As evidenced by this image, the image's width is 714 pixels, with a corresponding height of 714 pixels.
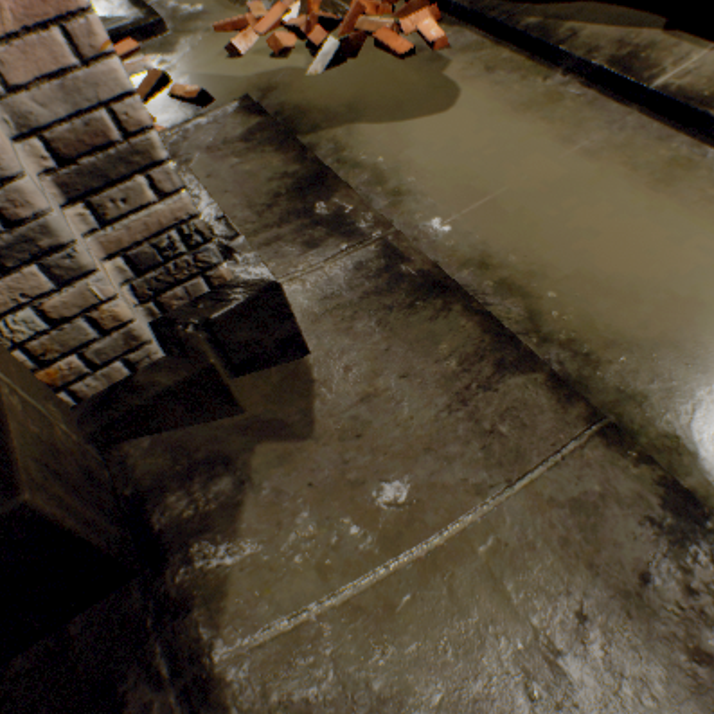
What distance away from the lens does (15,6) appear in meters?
1.16

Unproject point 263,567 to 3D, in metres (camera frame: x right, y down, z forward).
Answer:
(-0.22, 0.52, 1.52)

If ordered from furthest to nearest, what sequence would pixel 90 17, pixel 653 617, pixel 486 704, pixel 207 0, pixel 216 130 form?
1. pixel 207 0
2. pixel 216 130
3. pixel 653 617
4. pixel 486 704
5. pixel 90 17

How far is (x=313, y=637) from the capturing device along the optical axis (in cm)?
142

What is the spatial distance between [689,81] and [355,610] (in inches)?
119

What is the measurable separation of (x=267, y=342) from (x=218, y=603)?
2.73ft

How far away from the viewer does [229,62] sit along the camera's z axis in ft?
13.5

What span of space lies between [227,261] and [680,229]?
193cm

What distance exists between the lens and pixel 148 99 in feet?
12.9

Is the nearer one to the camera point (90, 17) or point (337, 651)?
point (90, 17)

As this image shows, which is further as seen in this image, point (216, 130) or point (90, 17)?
point (216, 130)

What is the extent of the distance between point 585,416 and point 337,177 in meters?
1.73

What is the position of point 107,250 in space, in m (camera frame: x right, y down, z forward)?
(-0.66, -0.29, 1.60)

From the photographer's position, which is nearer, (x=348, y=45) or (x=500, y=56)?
(x=500, y=56)

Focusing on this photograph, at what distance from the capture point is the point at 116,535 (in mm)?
1436

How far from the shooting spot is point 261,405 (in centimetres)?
194

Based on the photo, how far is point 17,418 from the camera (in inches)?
50.7

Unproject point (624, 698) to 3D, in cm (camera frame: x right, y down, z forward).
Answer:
(64, 80, 136)

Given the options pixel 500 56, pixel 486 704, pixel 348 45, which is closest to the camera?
pixel 486 704

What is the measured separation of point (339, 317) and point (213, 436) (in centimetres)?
69

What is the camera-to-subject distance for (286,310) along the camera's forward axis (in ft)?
6.33

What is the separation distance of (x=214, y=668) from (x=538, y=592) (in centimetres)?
81

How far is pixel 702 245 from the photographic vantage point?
2308mm
